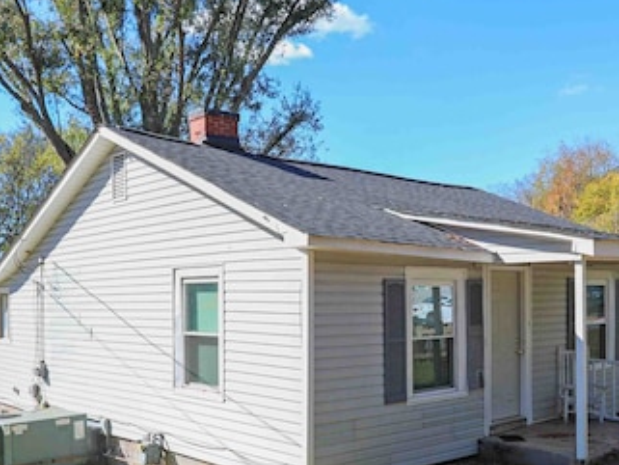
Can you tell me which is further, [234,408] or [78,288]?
[78,288]

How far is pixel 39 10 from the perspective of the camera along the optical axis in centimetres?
2081

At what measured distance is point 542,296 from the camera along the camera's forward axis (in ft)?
30.8

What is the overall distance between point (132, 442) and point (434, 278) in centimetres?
467

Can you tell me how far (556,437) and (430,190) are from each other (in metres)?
5.26

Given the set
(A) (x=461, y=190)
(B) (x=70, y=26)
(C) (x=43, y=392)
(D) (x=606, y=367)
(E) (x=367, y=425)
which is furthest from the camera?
(B) (x=70, y=26)

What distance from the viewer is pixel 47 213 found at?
11135mm

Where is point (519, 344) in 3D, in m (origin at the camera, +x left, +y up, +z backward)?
(-2.88, -1.53, -9.01)

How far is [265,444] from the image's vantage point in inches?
281

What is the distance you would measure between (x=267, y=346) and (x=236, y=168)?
9.21 ft

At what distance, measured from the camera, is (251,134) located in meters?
25.0

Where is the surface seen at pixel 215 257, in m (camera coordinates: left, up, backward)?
(1.07, -0.31, -7.95)

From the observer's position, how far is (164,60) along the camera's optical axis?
21.3 meters

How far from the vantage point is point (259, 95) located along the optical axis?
2423 cm

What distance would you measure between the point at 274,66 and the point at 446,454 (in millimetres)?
18505

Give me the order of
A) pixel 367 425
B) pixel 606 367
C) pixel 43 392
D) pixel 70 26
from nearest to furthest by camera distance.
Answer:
pixel 367 425 → pixel 606 367 → pixel 43 392 → pixel 70 26

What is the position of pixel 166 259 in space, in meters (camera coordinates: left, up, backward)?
(1.78, -0.36, -8.72)

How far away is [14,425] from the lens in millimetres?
8928

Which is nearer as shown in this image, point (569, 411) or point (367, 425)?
point (367, 425)

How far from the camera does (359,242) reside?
673 centimetres

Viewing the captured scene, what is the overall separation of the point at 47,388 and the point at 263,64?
47.0 feet

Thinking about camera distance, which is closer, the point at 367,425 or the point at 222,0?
the point at 367,425

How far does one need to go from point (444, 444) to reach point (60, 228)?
7005 mm
